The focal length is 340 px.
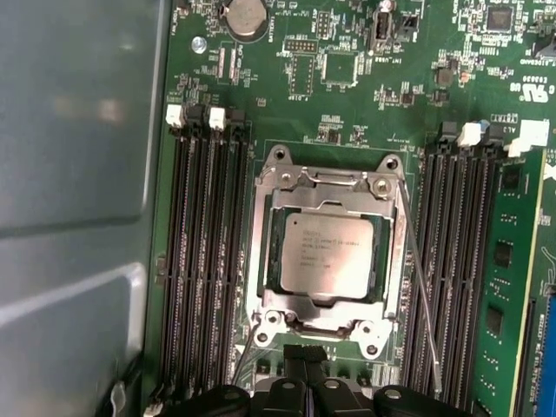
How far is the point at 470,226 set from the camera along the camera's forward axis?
16.5cm

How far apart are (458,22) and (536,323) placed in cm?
15.4

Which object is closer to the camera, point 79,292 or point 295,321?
point 79,292

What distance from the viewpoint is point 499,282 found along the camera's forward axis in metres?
0.15

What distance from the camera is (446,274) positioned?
167 millimetres

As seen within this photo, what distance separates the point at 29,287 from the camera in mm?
103

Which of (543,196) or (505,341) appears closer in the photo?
(505,341)

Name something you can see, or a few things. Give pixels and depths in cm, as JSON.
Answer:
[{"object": "grey case wall", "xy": [79, 174], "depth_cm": 12.1}, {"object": "cpu cover", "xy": [388, 261], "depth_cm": 17.0}, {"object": "long thin locking lever", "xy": [423, 294], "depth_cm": 16.9}]

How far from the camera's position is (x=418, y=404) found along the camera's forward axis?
94mm

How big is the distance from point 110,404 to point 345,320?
119 millimetres

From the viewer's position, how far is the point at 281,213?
171 millimetres

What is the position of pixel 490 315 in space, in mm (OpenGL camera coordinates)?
(97, -47, -155)

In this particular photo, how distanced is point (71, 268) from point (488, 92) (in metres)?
0.20

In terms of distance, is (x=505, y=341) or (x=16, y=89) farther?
(x=505, y=341)

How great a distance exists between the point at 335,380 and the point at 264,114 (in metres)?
0.12

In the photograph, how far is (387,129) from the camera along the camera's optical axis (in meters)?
0.17

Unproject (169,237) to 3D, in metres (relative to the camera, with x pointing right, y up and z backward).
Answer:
(-0.056, -0.013, -0.177)

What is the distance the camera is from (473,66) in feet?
0.55
